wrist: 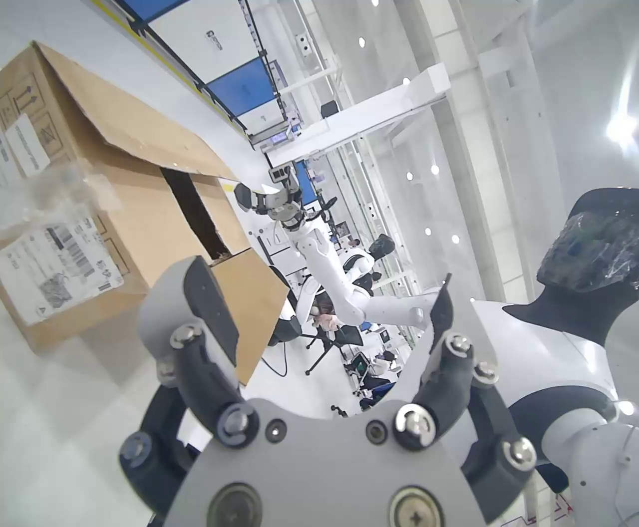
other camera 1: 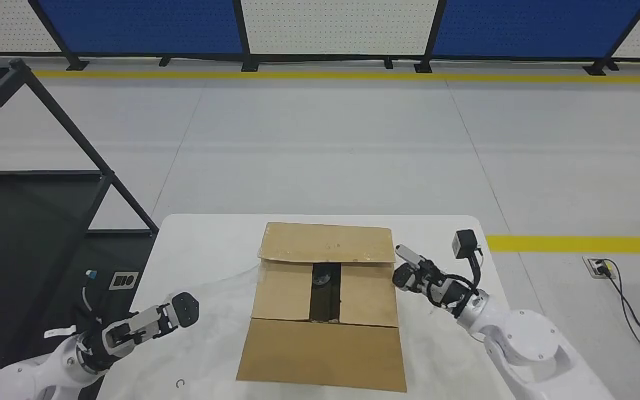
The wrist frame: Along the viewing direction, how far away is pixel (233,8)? 235.4 centimeters or so.
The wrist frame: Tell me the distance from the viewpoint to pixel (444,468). 5.0 centimeters, roughly.
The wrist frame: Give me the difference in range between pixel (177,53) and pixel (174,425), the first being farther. 257.1 centimeters, approximately.
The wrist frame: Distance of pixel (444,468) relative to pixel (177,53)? Somewhere around 406.2 centimeters.
